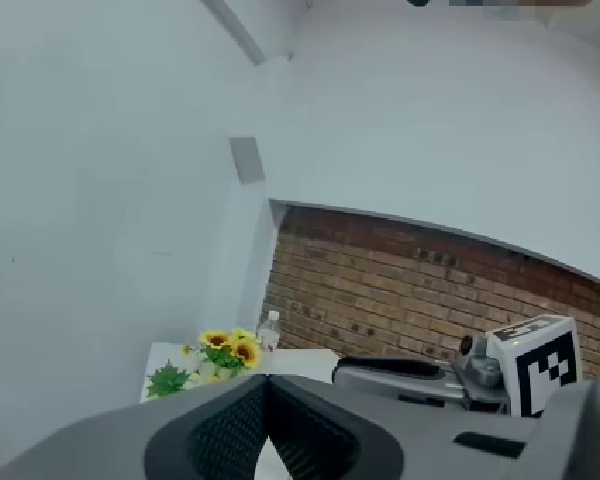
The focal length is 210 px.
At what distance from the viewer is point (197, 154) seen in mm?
801

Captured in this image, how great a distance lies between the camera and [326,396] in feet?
0.247

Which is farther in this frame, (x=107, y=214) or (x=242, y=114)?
(x=242, y=114)

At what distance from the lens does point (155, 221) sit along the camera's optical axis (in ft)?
2.196

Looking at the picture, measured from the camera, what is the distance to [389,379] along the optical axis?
0.462 ft

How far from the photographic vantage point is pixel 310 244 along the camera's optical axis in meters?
1.130

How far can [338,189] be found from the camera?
96.9 centimetres

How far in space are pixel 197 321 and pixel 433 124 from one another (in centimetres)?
144.6

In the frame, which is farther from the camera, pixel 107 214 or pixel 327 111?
pixel 327 111

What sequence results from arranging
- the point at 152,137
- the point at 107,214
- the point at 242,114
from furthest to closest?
the point at 242,114 → the point at 152,137 → the point at 107,214

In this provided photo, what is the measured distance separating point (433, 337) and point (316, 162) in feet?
3.237

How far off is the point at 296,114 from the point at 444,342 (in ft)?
4.470

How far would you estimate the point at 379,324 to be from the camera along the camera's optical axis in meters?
0.941

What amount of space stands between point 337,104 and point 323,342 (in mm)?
1233

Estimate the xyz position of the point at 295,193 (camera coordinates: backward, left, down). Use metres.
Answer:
(-1.039, 0.022, -0.228)

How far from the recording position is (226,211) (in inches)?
39.44

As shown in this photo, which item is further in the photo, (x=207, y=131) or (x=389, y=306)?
(x=389, y=306)

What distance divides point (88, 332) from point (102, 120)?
670 millimetres

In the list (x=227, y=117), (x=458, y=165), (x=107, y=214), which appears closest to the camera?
(x=107, y=214)

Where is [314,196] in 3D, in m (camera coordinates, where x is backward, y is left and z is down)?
(-1.001, -0.070, -0.205)

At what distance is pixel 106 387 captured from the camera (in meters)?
0.474

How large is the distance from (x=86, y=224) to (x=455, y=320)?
144.8 cm

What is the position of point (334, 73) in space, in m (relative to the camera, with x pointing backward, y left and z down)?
(-1.086, -0.216, -0.954)
